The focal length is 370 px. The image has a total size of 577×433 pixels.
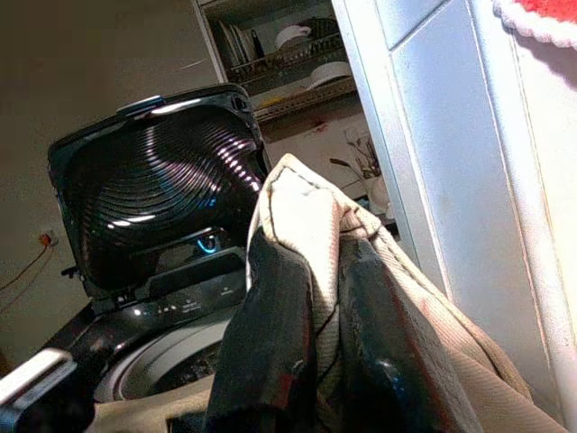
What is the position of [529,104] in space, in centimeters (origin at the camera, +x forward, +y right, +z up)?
(20.9, 14.4, 6.3)

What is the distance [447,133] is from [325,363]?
26.4cm

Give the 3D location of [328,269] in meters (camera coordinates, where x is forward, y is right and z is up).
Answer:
(0.075, 0.009, -0.012)

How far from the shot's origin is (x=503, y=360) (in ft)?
0.332

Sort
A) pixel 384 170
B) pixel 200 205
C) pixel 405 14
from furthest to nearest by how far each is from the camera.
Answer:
pixel 200 205 > pixel 384 170 > pixel 405 14

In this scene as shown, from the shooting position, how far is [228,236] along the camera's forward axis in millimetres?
803

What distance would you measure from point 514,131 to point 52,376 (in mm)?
298

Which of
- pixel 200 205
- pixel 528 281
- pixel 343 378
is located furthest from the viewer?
pixel 200 205

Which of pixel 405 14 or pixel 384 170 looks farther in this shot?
pixel 384 170

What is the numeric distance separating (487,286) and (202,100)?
2.375 ft

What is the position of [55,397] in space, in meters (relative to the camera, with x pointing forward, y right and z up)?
(0.183, -0.118, -0.095)

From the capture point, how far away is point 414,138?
34.8 centimetres

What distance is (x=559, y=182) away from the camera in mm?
217

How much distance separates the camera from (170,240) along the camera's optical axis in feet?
2.666

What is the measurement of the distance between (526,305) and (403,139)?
0.629 feet

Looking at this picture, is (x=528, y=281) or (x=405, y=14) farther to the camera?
(x=405, y=14)

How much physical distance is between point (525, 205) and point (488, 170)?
0.034 metres

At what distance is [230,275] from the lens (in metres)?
0.819

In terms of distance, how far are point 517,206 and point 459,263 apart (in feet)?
0.382

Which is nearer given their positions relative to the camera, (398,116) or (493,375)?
(493,375)

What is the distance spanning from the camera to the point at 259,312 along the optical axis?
63 millimetres

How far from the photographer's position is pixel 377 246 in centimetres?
10.2

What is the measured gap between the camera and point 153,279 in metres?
0.823
